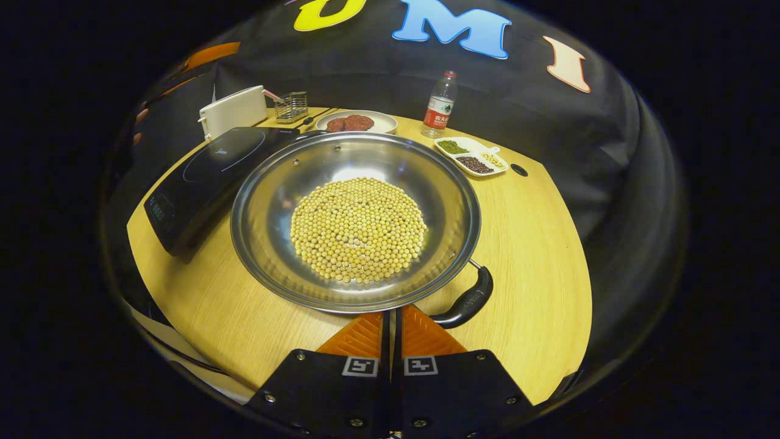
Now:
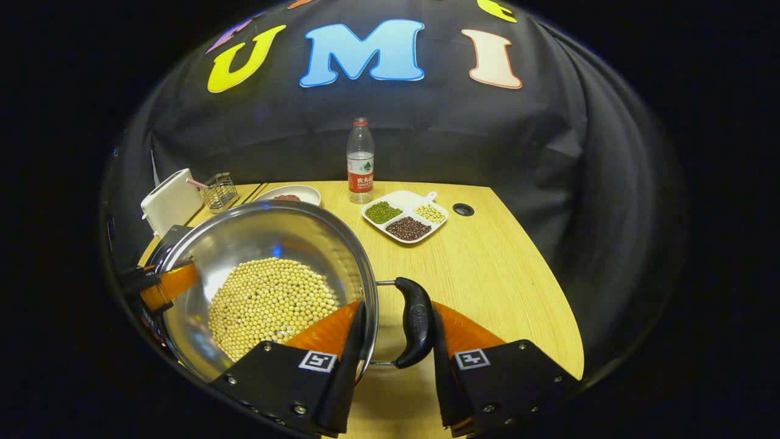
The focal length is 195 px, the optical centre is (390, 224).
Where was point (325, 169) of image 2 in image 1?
[400, 106]
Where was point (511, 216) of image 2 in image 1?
[557, 191]
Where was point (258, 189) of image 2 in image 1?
[329, 110]
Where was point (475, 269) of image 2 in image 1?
[524, 215]
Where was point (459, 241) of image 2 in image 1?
[514, 190]
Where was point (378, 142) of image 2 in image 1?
[457, 96]
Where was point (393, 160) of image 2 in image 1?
[464, 114]
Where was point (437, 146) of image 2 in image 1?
[508, 114]
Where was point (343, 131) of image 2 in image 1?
[426, 80]
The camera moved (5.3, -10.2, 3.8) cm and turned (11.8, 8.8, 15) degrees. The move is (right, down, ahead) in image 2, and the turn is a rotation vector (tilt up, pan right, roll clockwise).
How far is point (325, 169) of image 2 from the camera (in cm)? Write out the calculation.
In image 1: (400, 106)
Lens distortion: too large to triangulate
Depth ≈ 56.0 cm
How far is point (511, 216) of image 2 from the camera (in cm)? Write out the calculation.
In image 1: (557, 191)
Lens distortion: too large to triangulate
Depth ≈ 44.7 cm
